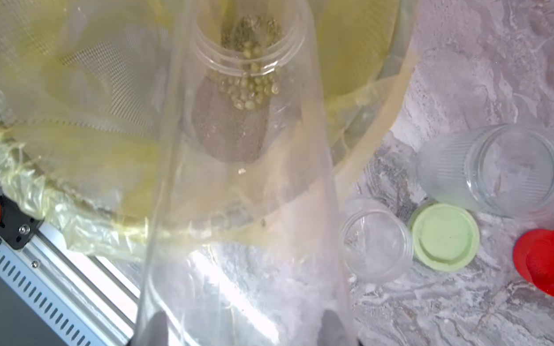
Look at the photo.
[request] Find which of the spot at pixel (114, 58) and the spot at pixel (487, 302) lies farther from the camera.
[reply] It would be the spot at pixel (487, 302).
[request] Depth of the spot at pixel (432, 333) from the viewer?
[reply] Estimated at 16.5 inches.
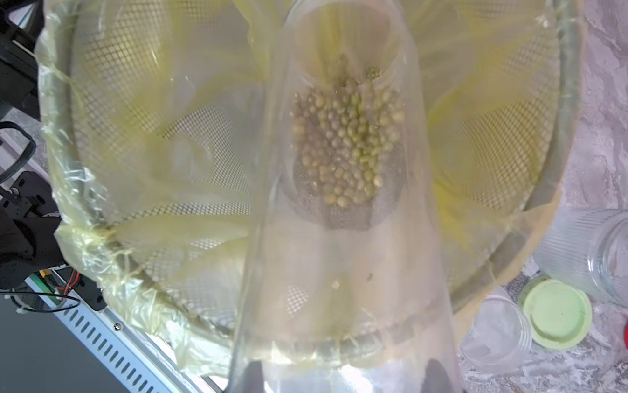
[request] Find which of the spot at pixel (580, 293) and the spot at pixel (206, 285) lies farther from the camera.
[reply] It would be the spot at pixel (580, 293).
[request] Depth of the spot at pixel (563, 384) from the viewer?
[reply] Estimated at 14.1 inches.
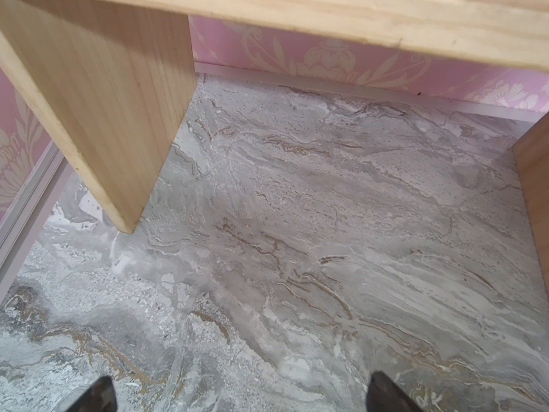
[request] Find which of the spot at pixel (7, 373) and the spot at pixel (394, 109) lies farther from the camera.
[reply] It would be the spot at pixel (394, 109).
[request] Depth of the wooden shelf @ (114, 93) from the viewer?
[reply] Estimated at 8.0 inches.
